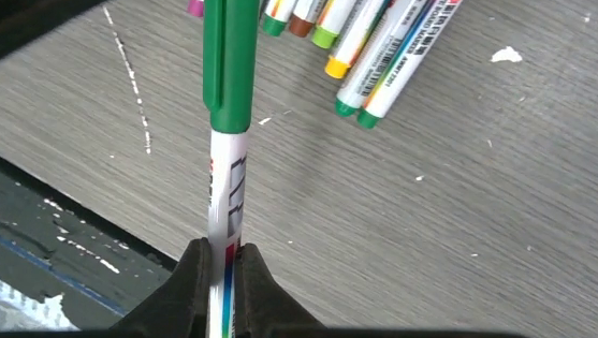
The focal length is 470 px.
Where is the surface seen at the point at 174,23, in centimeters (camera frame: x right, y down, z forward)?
(-6.0, -7.0, 22.0)

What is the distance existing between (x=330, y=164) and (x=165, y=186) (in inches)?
3.82

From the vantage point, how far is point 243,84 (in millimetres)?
116

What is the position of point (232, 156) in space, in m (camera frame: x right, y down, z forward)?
(-0.018, -0.003, 0.124)

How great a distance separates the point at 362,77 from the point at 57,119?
0.585 feet

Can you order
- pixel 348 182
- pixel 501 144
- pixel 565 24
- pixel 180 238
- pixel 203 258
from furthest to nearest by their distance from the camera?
pixel 180 238 → pixel 348 182 → pixel 501 144 → pixel 565 24 → pixel 203 258

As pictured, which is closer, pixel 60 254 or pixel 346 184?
pixel 346 184

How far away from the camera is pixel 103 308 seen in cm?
31.9

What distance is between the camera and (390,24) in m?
0.193

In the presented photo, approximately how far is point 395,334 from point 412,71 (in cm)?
17.8

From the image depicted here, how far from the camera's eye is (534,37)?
0.639 ft

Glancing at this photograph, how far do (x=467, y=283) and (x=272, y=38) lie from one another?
15.7cm

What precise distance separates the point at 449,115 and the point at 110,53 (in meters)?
0.168

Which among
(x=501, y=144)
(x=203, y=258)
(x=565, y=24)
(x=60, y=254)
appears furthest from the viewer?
(x=60, y=254)

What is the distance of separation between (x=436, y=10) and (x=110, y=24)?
153 mm

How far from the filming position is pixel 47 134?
0.266 metres

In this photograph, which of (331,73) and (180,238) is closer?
(331,73)

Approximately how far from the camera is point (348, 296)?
0.269m

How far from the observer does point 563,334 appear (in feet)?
0.817

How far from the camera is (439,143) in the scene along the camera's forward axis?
220 mm

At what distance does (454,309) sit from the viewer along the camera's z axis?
257 millimetres

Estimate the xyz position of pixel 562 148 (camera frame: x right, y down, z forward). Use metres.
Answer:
(0.108, -0.008, 0.211)

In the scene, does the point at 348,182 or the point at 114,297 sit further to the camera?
the point at 114,297
